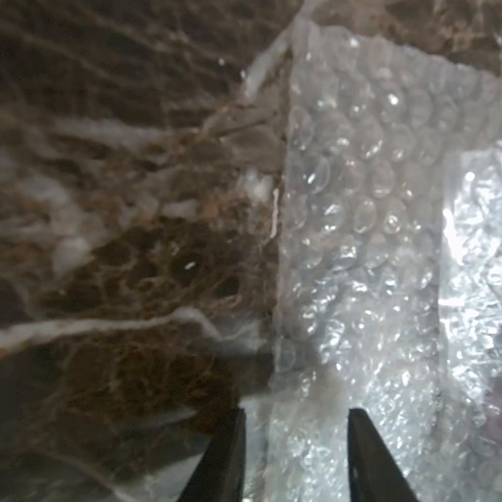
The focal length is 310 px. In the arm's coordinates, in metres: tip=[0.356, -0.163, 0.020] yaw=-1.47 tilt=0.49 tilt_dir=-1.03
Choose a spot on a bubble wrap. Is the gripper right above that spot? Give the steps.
Bubble wrap: pixel (360, 211)
Going straight down, the gripper lands at: (283, 405)
Error right in the picture: about 0.025 m
Error up in the picture: about 0.059 m
Picture right, in the arm's axes = (cos(yaw), sin(yaw)) = (cos(-1.47), sin(-1.47)) = (0.101, -0.995)
Picture up, in the arm's axes = (-sin(yaw), cos(yaw)) = (0.995, 0.101)
Move = error right * picture right + error up * picture up = 0.025 * (0.101, -0.995) + 0.059 * (0.995, 0.101) = (0.061, -0.019) m
Target = tip + move = (0.356, -0.163) + (0.061, -0.019) = (0.417, -0.182) m
Distance to move = sqrt(0.061^2 + (-0.019)^2) = 0.064 m
Lined up (within 0.02 m)? 0.064 >= 0.02, so no
